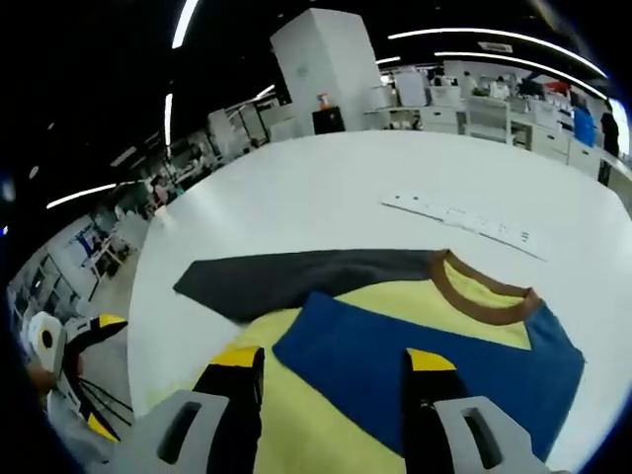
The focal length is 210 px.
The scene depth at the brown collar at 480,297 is 168mm.
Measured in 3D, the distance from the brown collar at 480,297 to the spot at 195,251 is 547mm.
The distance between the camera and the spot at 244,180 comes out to 791mm.
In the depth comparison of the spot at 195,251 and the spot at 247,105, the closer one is the spot at 195,251.
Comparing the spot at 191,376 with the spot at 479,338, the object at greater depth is the spot at 191,376.
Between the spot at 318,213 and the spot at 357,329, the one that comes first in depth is the spot at 357,329.
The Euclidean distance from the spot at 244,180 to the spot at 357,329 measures 808mm.
